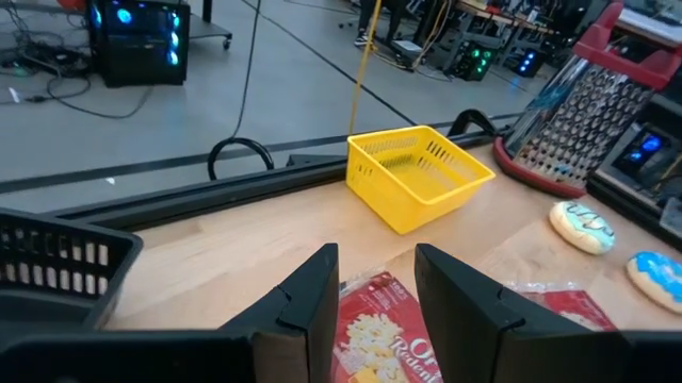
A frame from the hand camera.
Along the approach vector, what's the offset from the TCP to the yellow basket at [419, 173]?
A: 0.646 m
B: 0.339 m
Answer: B
Determine whether the yellow basket at [419, 173] is positioned to the right of the gripper in the frame.
A: Yes
B: No
Answer: A
